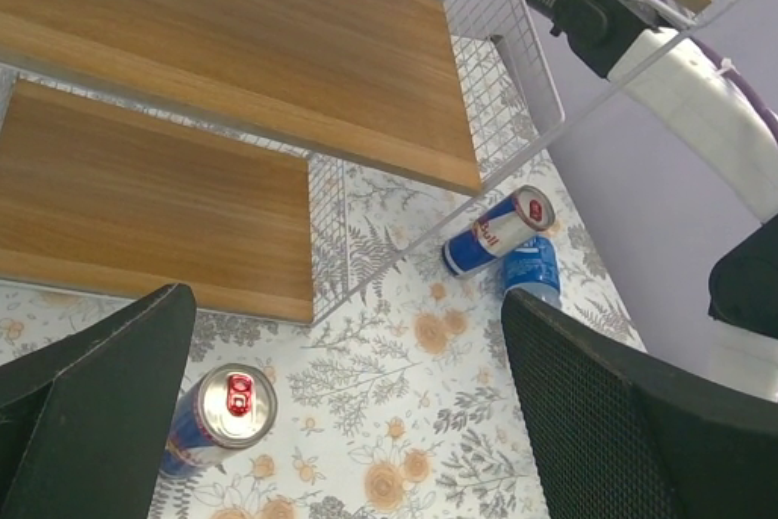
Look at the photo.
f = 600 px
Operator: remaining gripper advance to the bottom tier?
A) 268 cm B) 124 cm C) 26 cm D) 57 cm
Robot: C) 26 cm
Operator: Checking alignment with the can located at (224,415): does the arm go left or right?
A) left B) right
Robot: A) left
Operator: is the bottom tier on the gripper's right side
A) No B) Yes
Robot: A) No
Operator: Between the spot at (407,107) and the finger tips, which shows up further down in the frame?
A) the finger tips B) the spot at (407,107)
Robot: A) the finger tips
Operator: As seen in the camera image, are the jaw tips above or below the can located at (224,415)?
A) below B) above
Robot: B) above
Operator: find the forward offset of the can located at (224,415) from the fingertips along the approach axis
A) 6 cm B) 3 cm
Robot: A) 6 cm
